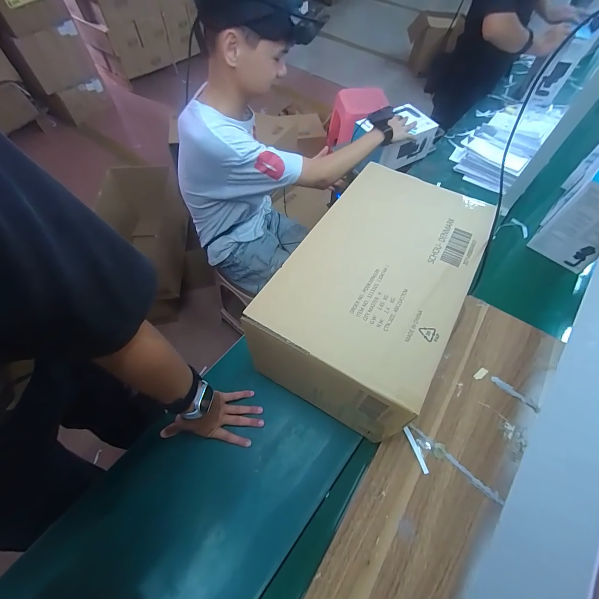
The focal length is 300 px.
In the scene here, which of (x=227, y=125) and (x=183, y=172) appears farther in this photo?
(x=183, y=172)

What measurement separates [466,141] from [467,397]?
931 mm

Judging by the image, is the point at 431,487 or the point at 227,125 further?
the point at 227,125

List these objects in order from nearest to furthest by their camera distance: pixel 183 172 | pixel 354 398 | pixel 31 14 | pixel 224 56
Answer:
pixel 354 398 → pixel 224 56 → pixel 183 172 → pixel 31 14

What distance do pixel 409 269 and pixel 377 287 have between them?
0.239ft

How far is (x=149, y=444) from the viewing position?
0.61m

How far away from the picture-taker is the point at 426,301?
1.604 ft

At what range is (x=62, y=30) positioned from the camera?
5.888 feet

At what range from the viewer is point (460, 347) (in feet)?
2.24

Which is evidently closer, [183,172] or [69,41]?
[183,172]

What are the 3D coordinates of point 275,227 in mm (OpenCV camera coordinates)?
(-86, -258, 1078)

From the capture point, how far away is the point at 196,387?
0.50 metres

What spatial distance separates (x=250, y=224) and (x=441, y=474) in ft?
2.80

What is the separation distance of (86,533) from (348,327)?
1.952 ft

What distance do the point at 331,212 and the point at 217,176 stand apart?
1.204ft

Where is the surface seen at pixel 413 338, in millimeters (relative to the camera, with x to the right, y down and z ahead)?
(173, 59, 458)

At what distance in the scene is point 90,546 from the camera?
0.53m

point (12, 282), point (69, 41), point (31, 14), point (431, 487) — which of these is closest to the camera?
point (12, 282)

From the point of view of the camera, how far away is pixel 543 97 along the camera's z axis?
1.25 metres

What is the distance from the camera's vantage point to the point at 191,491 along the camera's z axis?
58.1 cm

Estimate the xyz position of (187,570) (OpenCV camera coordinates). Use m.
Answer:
(-0.187, 0.452, 0.506)

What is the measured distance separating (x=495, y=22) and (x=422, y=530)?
146.1 centimetres

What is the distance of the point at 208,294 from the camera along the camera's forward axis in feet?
5.06
